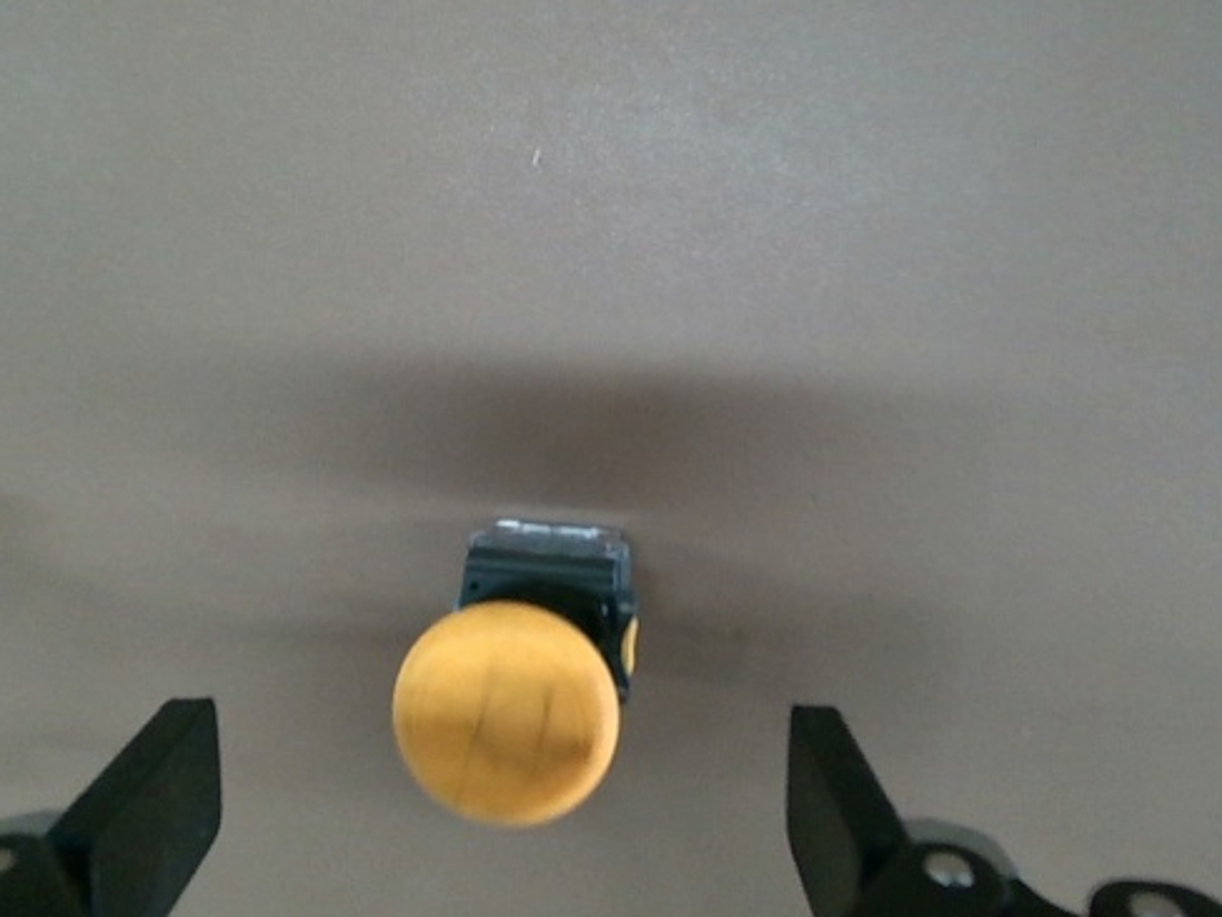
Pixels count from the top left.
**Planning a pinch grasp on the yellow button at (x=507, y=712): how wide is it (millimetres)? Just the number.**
39

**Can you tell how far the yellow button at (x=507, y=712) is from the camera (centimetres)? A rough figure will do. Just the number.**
16

